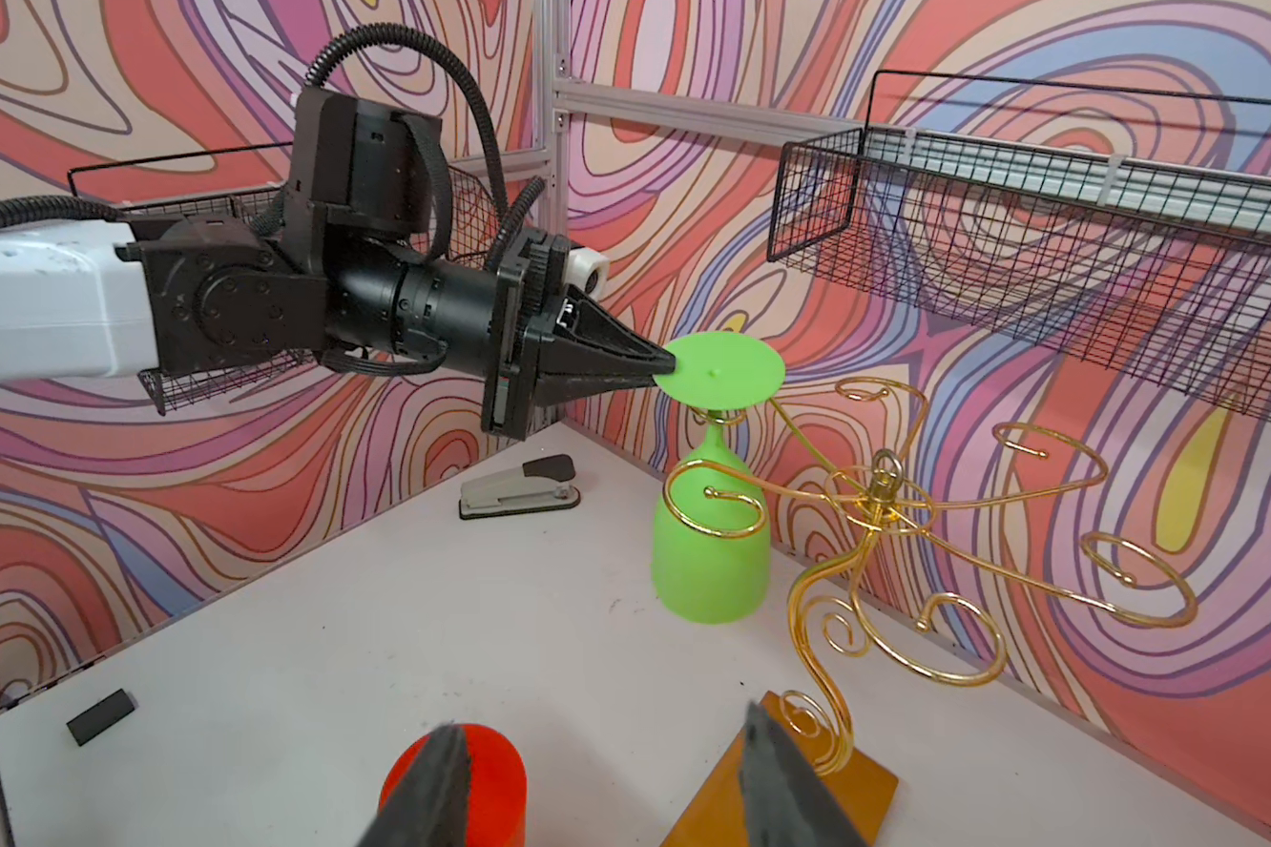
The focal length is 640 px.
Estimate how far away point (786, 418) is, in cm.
77.6
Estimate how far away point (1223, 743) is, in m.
0.555
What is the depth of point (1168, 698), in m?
0.575
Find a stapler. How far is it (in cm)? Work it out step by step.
Position in the image: (532, 489)
Edge pixels: (460, 493), (570, 480)
Span in the image = sqrt((570 - 460)^2 + (493 - 480)^2) = 111 px
Real span: about 14.1 cm
Distance from the camera = focal length * real span / span in the image = 640 * 14.1 / 111 = 81.3 cm
